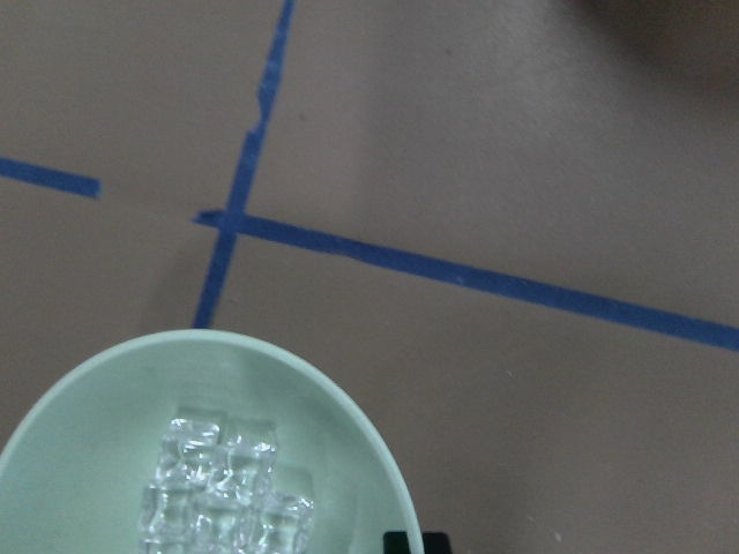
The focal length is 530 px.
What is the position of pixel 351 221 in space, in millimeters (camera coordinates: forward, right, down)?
(249, -9, -25)

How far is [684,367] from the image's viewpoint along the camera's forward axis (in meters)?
0.227

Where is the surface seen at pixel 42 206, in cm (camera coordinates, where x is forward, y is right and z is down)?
(27.0, -16.7, -3.5)

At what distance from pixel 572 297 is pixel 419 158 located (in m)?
0.092

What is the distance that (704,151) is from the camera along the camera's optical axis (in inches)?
9.10

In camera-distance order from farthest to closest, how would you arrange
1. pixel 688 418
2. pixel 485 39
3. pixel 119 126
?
pixel 119 126 > pixel 485 39 > pixel 688 418

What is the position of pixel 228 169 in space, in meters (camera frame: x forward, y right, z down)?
(0.258, -0.069, -0.051)

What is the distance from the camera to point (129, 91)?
0.877ft

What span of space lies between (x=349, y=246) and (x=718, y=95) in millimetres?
175

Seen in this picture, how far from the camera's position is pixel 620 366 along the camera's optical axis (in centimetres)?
23.0

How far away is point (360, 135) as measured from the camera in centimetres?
25.1

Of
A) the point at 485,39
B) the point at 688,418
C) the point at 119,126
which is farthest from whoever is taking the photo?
the point at 119,126

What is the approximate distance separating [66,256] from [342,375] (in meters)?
0.151

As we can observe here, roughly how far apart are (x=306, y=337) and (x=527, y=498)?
4.73 inches

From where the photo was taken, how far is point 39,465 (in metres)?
0.180

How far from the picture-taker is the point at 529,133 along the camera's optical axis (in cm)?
24.1

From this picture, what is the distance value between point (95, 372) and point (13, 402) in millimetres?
123

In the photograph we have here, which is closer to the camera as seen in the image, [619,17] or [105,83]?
[619,17]

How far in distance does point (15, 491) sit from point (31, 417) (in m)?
0.024

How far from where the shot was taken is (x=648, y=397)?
22.8 cm

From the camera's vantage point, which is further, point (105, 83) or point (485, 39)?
point (105, 83)

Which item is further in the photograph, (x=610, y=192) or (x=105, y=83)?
(x=105, y=83)

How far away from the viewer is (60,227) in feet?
0.879
